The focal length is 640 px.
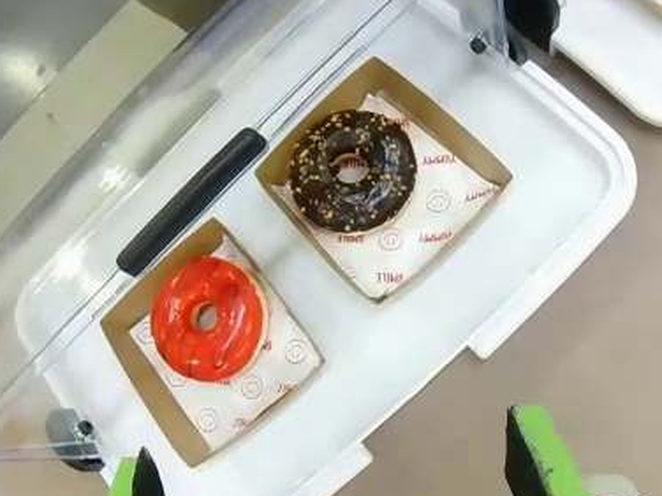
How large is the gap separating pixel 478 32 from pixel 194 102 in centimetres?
23.4

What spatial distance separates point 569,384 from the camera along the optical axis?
1.382 ft

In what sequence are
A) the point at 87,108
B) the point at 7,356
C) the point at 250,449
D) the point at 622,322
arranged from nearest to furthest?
1. the point at 7,356
2. the point at 622,322
3. the point at 250,449
4. the point at 87,108

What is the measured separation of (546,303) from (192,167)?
27.0cm

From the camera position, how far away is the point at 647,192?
1.417 feet

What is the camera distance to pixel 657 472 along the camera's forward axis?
39.4 centimetres

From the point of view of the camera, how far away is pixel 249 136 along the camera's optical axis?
11.49 inches

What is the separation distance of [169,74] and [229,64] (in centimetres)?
4.1

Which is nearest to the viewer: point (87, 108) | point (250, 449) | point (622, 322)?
point (622, 322)

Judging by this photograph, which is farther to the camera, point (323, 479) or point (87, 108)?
point (87, 108)

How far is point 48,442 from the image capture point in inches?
17.82

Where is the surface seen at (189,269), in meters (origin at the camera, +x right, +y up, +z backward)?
(-0.106, -0.017, -0.469)

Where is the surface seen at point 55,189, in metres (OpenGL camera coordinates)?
(-0.160, 0.035, -0.348)

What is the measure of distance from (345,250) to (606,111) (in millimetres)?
225

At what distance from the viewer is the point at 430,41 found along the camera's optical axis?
0.48 metres

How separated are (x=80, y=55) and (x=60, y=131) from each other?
240 mm

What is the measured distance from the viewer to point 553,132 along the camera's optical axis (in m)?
0.44

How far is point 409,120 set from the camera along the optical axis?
472mm

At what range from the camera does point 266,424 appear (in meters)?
0.46

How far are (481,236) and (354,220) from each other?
91 mm

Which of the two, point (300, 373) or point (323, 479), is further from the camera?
point (300, 373)

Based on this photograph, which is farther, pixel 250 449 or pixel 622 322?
pixel 250 449

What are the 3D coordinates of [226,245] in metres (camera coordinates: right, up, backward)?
(-0.081, 0.002, -0.492)
